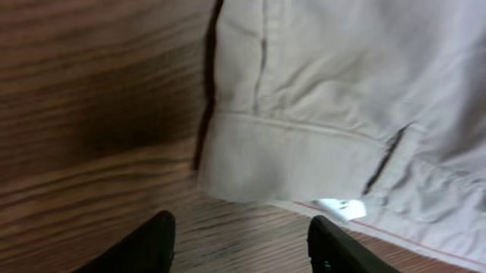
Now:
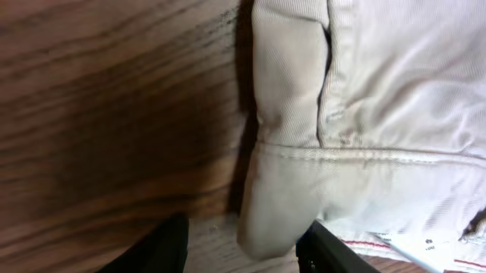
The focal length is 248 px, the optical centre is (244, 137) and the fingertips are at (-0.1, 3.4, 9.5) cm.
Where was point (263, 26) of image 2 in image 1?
[223, 35]
